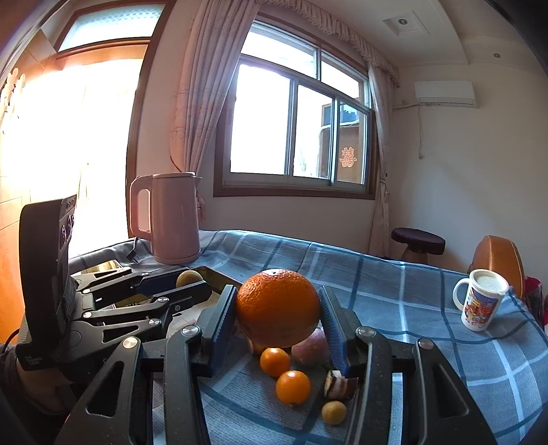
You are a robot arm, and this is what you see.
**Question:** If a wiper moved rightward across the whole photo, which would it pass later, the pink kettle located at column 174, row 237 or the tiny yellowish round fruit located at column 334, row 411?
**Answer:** The tiny yellowish round fruit.

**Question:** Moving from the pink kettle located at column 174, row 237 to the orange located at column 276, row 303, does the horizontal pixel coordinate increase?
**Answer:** Yes.

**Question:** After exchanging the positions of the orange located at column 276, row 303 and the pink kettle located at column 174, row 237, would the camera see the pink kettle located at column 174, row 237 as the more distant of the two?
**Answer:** No.

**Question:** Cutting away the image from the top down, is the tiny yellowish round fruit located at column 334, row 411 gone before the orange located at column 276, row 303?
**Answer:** No.

